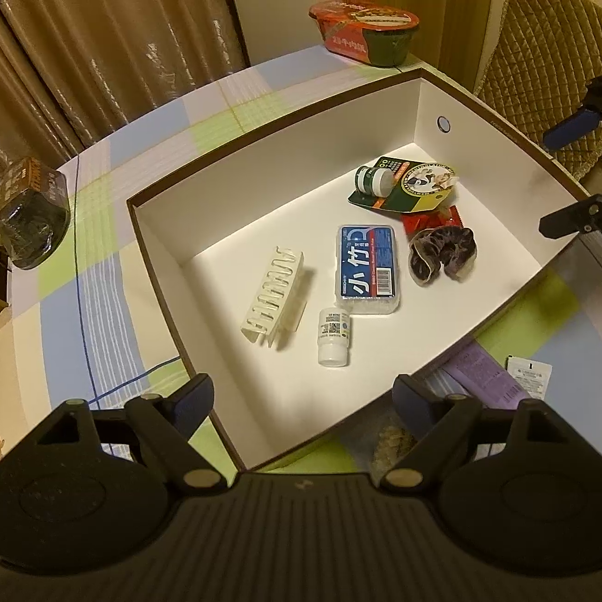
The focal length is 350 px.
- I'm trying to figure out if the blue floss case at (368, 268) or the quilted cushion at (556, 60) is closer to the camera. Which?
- The blue floss case
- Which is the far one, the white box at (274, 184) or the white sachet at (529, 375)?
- The white box
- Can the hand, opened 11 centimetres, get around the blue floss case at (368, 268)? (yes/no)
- Yes
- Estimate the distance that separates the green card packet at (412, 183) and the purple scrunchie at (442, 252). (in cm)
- Approximately 9.3 centimetres
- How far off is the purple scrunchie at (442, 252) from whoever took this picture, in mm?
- Approximately 314 millimetres
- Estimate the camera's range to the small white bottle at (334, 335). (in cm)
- Approximately 28.8 centimetres
